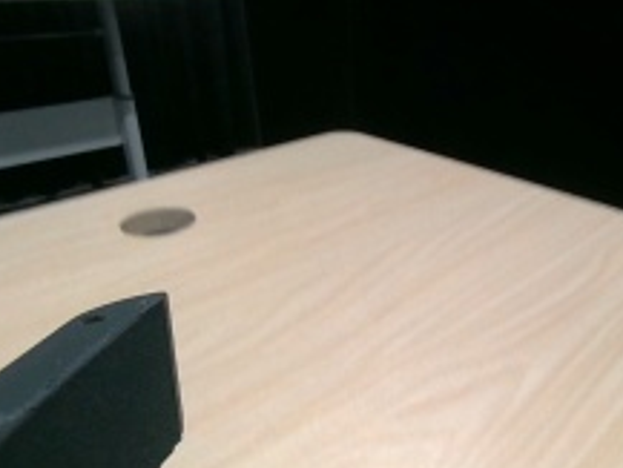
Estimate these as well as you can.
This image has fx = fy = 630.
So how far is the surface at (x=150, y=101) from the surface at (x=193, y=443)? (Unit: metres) 2.384
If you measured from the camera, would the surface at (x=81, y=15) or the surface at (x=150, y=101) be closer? surface at (x=81, y=15)
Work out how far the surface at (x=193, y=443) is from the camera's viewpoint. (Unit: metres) 0.255
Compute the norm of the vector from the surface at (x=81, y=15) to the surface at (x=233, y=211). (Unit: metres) 1.938
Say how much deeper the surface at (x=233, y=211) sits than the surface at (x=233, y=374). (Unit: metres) 0.179
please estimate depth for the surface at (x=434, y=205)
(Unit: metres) 0.463
